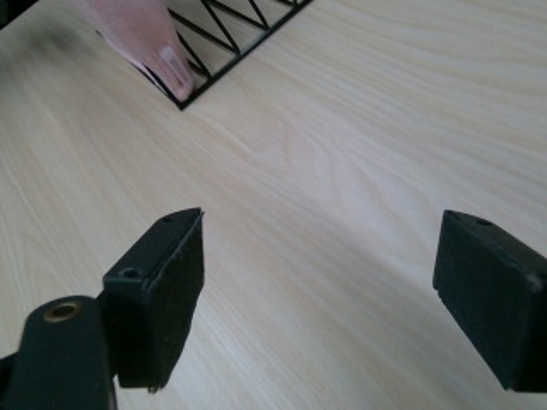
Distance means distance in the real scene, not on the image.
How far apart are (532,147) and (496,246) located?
14.3 centimetres

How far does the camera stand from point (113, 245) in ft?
0.811

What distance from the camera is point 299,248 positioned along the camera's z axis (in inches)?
7.94

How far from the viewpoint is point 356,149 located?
8.61 inches

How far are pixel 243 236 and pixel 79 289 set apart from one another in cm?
11.5

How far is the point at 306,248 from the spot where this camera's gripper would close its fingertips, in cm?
9.0

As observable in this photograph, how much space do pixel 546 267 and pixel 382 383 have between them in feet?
0.369

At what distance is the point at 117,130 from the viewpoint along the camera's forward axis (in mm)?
304

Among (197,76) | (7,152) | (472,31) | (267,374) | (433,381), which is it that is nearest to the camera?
(433,381)

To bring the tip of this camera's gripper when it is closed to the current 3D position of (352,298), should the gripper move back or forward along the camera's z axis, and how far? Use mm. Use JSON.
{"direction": "forward", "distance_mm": 68}

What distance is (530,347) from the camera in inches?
2.63

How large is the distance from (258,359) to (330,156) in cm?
12.0

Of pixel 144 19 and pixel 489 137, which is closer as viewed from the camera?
pixel 489 137

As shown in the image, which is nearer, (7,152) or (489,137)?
(489,137)

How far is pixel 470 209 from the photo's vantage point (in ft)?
0.594

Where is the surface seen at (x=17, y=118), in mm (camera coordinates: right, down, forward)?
(-248, -84, 365)

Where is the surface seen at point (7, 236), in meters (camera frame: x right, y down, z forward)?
(-0.204, 0.024, 0.288)

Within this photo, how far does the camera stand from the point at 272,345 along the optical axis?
0.183m

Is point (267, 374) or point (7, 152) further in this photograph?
point (7, 152)

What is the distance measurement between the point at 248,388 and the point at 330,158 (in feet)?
0.434

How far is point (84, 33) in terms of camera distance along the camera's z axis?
0.401m

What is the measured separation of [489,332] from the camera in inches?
3.02

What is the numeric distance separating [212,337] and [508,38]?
24.5cm

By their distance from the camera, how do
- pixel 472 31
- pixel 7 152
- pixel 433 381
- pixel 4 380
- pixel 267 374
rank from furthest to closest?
pixel 7 152, pixel 472 31, pixel 267 374, pixel 433 381, pixel 4 380

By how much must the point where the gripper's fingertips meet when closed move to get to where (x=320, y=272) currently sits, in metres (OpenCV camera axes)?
(0.013, 0.028, 0.079)

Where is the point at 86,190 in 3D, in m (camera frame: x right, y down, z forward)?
(-0.140, -0.011, 0.282)

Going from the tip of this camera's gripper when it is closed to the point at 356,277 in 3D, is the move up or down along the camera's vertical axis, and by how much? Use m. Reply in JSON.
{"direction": "down", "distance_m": 0.030}
